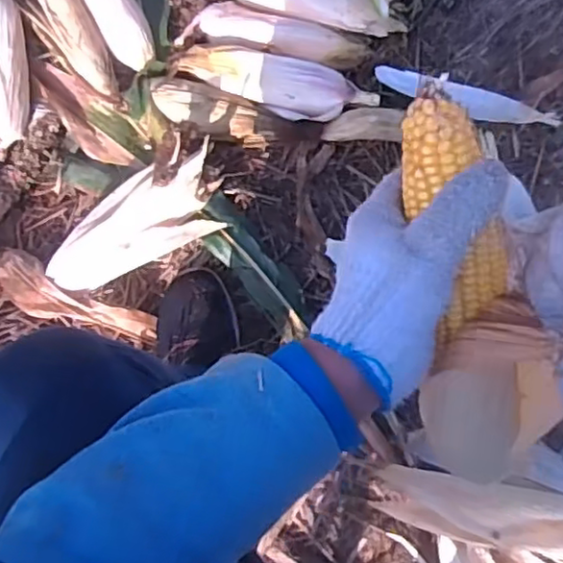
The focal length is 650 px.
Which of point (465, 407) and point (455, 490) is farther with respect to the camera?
point (455, 490)

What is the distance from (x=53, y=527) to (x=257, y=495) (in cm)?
10.0

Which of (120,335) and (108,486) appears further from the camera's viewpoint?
(120,335)

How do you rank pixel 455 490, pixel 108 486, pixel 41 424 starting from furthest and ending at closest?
pixel 455 490 > pixel 41 424 > pixel 108 486

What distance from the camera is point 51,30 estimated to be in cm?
82.6

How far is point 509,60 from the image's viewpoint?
2.745 ft

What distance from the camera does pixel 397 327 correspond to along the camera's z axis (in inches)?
13.03

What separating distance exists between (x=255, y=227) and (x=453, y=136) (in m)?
0.50

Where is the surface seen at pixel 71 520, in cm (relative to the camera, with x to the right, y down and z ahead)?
(-10.0, 11.4, 30.9)

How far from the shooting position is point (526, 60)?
83.4cm

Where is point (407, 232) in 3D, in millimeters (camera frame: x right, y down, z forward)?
(66, -26, 346)

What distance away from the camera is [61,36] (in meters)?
0.81

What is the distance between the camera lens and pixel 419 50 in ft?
2.78

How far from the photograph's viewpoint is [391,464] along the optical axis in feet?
2.48

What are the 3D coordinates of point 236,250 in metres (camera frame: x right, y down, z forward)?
(-0.056, -0.039, 0.807)

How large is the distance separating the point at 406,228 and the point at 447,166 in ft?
0.12

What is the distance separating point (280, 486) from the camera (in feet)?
1.11

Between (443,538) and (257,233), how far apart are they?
411 millimetres

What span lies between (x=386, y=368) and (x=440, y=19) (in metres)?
0.66

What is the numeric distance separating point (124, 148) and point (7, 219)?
184mm

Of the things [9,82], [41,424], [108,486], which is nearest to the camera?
[108,486]

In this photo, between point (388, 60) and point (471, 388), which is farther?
point (388, 60)

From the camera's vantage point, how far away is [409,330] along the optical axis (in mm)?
336
